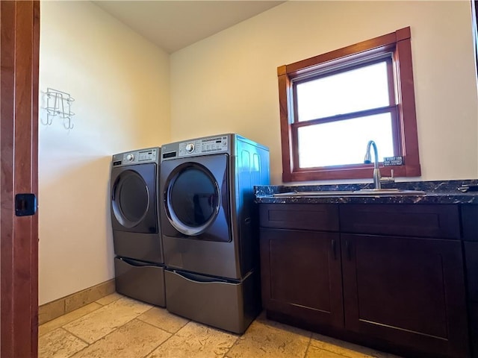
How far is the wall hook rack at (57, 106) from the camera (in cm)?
181.0
